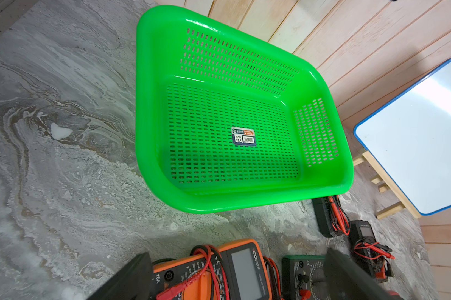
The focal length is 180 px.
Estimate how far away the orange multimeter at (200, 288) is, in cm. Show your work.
Physical size ~ 13.8 cm
Edges: (156, 299), (266, 272)
Size in pixels = sqrt((266 - 156)**2 + (299 - 272)**2) = 113 px
Distance from the camera = focal length * physical size / size in pixels = 180 * 13.8 / 113 = 22.0 cm
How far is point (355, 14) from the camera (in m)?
0.36
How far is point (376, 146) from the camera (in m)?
0.42
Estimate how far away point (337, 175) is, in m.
0.35
